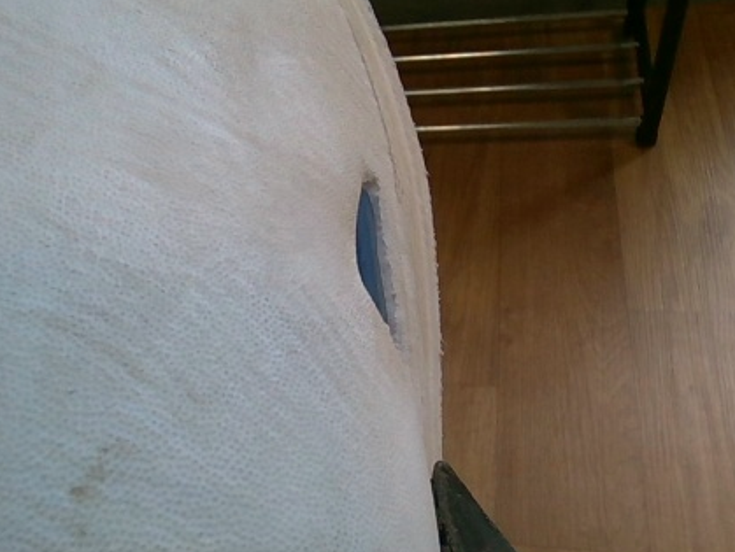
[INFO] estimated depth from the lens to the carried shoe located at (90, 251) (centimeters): 6.0
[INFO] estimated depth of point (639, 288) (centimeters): 59.4
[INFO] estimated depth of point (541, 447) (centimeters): 52.3
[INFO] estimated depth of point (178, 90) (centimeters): 7.1
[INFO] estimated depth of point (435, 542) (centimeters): 7.3
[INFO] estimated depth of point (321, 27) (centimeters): 9.3
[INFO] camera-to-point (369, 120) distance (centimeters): 9.5
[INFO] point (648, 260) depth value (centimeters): 60.8
